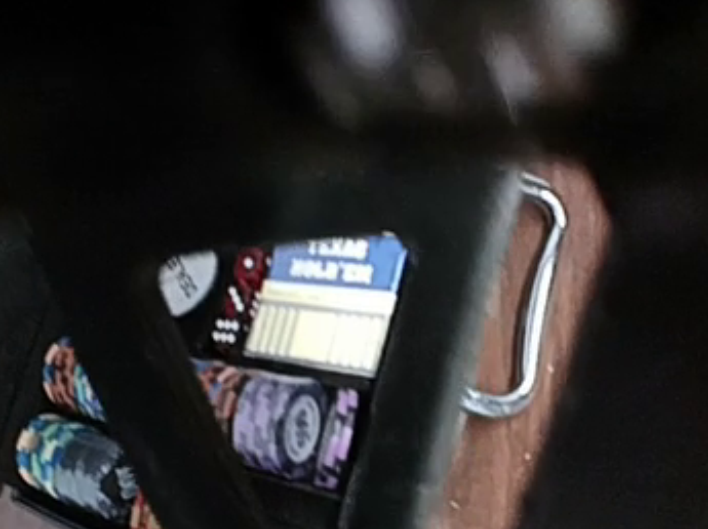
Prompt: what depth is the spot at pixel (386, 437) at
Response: 80 mm.

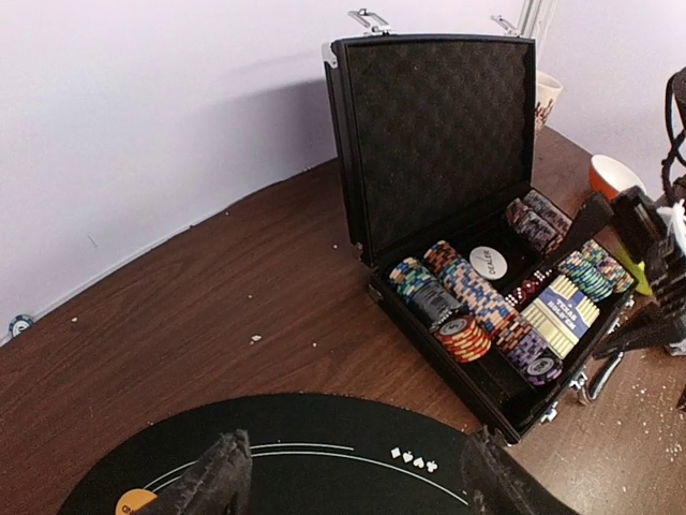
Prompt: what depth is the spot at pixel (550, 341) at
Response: 315 mm.

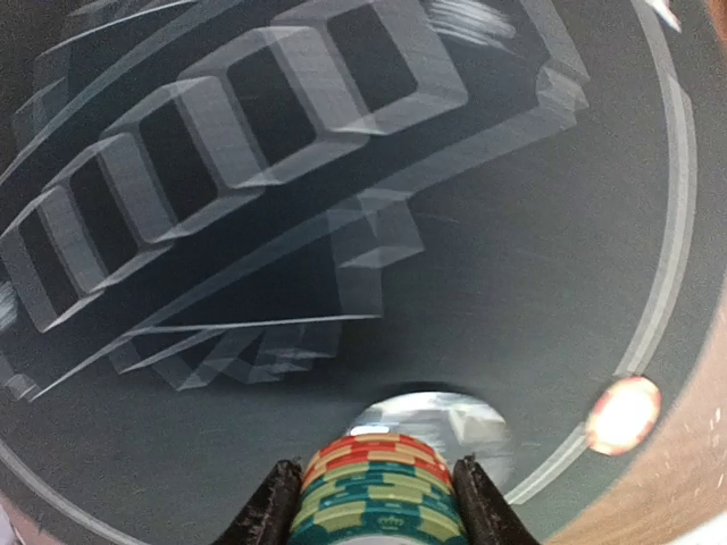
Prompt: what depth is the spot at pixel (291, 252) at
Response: 119 mm.

